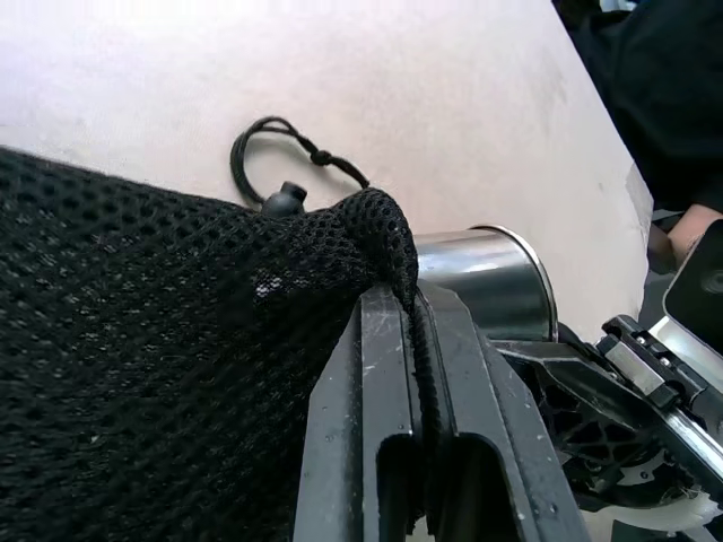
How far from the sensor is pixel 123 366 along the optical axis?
0.257ft

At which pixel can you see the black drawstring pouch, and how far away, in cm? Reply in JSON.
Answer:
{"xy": [171, 351], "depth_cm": 8.3}

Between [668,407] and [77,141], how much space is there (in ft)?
0.613

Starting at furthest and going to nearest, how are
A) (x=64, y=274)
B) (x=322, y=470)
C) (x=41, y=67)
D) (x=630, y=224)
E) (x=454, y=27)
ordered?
1. (x=630, y=224)
2. (x=454, y=27)
3. (x=41, y=67)
4. (x=64, y=274)
5. (x=322, y=470)

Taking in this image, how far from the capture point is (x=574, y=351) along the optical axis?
5.02 inches

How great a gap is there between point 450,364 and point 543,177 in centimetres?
31.3

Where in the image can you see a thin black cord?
[238,164]

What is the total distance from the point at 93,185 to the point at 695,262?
171 mm

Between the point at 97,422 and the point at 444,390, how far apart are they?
57mm

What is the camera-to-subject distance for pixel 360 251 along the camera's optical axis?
9.6 cm

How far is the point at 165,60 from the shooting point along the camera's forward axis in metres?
0.155

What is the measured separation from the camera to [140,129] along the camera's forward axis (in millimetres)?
142

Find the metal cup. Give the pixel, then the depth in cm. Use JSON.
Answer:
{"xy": [486, 283], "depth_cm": 13.5}

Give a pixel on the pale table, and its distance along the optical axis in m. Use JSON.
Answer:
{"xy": [452, 102], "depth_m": 0.281}

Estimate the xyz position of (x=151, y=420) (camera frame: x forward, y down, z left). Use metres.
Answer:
(0.077, 0.026, 0.037)

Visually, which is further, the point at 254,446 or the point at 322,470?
the point at 254,446

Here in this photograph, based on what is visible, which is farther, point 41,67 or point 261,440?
point 41,67

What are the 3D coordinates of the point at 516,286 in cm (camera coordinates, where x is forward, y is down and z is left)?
(13.8, 0.4, -4.8)

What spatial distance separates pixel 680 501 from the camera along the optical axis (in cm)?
13.8

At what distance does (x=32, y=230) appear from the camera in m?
0.077

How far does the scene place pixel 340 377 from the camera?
0.211ft
